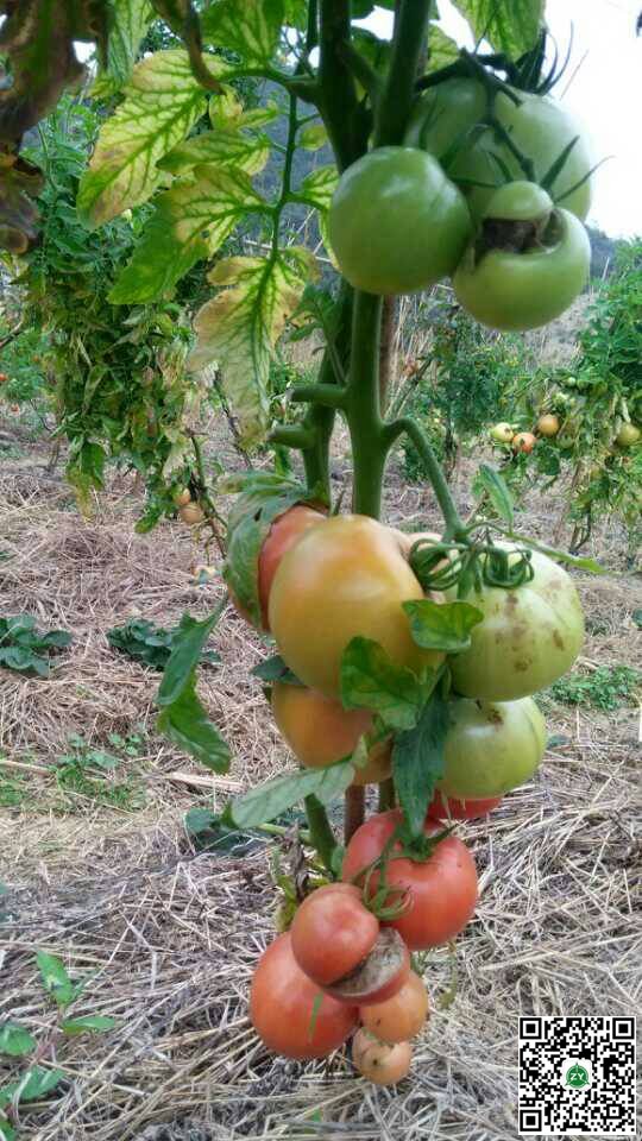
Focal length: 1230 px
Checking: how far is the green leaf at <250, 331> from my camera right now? 63.2 cm
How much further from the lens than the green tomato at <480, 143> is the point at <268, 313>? 14.8 cm
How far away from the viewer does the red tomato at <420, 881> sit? 55.7 cm
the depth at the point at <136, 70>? 57.0 cm
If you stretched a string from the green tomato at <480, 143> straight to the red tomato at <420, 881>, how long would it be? 32.0 cm
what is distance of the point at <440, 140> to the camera 49.7 cm
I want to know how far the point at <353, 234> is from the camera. 47.1 cm
